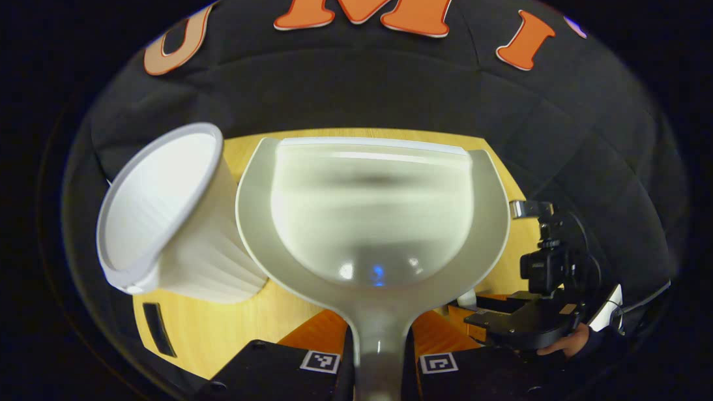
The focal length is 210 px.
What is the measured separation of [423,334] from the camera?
3.26 inches

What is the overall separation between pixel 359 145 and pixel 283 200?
0.277 feet

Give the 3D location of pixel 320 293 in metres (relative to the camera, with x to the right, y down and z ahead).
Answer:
(-0.024, 0.066, 0.119)

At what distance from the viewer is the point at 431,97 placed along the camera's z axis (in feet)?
1.815

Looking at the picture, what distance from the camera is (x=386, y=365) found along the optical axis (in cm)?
6.8

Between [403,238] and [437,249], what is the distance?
0.099 feet

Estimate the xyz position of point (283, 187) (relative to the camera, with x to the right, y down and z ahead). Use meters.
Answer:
(-0.065, -0.014, 0.178)

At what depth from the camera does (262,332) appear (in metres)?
0.284

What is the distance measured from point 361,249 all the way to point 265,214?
0.085 metres

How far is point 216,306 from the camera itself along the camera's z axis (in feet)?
1.001

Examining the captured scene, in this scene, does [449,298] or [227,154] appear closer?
[449,298]

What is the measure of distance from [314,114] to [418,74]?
34.4 cm

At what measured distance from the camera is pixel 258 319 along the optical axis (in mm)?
300

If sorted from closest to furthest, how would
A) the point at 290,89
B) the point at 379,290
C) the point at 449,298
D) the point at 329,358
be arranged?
the point at 329,358 < the point at 449,298 < the point at 379,290 < the point at 290,89

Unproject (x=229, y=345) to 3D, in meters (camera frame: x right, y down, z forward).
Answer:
(-0.263, 0.309, 0.254)

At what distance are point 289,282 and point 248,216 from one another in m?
0.063

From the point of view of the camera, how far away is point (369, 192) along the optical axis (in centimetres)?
17.5

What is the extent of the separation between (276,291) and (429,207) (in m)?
0.335

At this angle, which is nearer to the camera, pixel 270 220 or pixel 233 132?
pixel 270 220

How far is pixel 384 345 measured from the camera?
0.078 meters

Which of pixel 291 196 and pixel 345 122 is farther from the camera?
pixel 345 122

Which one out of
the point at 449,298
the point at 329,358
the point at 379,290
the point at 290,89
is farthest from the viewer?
the point at 290,89

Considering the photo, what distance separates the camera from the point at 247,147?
0.595m
